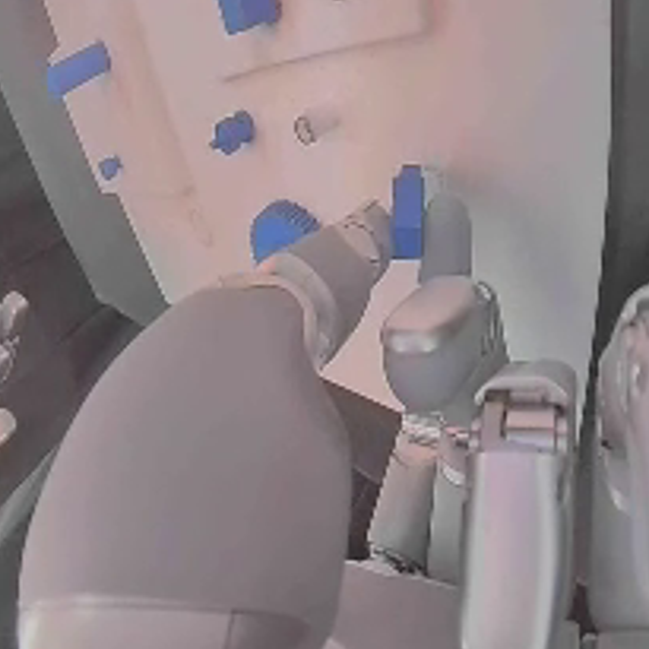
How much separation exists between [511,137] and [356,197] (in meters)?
0.07

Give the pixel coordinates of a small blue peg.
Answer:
(409, 210)

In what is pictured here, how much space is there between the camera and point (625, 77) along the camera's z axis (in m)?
0.09

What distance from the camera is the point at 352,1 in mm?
119

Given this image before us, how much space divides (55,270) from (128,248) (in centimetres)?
79.7

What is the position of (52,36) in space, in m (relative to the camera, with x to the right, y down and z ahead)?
(-0.241, -0.200, 0.304)

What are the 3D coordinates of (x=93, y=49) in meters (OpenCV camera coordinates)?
(-0.140, -0.131, 0.219)

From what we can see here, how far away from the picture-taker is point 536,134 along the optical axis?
112mm

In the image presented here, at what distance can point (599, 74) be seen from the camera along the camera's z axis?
0.299ft

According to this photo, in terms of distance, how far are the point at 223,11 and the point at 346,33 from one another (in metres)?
0.04

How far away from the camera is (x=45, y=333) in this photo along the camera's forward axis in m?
1.05

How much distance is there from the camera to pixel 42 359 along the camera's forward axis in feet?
3.54

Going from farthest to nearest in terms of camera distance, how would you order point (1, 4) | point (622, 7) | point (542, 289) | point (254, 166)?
point (1, 4)
point (254, 166)
point (542, 289)
point (622, 7)

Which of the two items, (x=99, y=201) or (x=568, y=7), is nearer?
(x=568, y=7)

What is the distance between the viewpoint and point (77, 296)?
1110 millimetres

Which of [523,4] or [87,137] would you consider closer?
[523,4]

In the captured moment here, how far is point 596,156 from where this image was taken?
0.337 ft

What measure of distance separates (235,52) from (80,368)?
4.146 feet
